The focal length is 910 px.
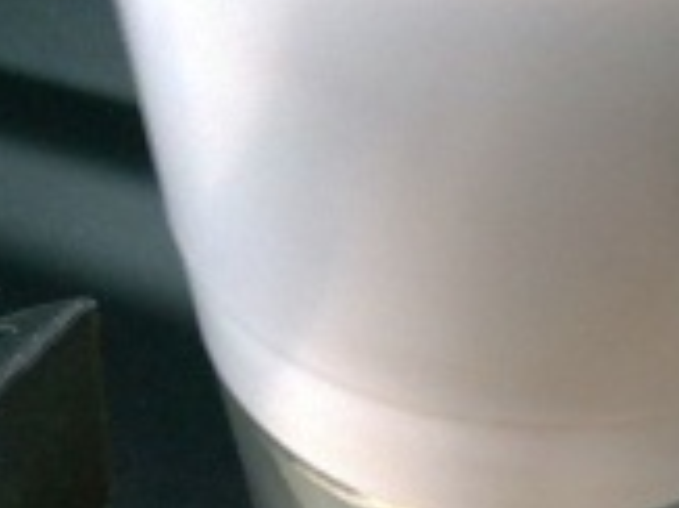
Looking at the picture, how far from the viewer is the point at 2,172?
0.745 ft

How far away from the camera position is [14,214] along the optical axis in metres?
0.22

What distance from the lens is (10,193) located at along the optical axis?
0.725 ft

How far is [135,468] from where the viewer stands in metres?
0.17

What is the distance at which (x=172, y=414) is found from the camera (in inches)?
6.77

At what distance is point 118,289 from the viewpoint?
196 mm

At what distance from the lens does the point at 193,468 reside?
0.16m
